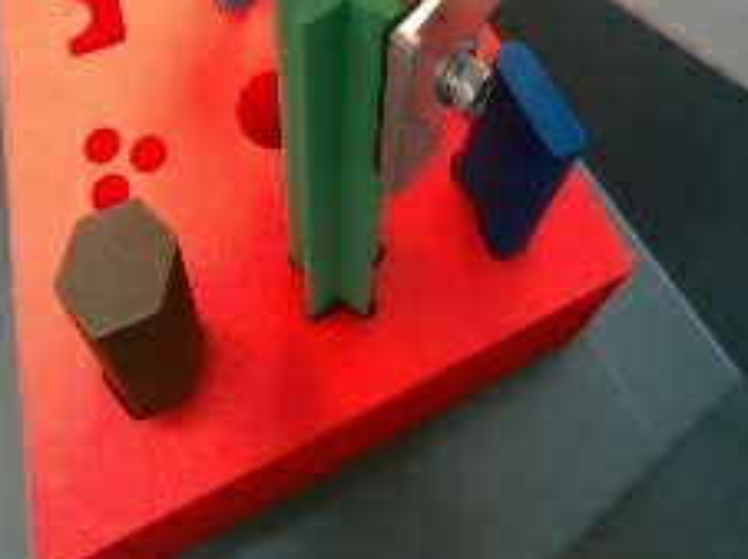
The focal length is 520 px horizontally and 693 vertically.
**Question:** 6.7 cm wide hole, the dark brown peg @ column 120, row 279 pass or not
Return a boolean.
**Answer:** true

